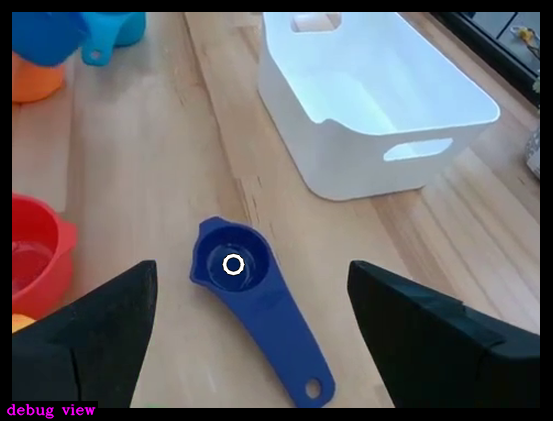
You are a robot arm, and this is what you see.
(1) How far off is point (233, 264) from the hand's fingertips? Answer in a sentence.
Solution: The gap is 0.146 m.
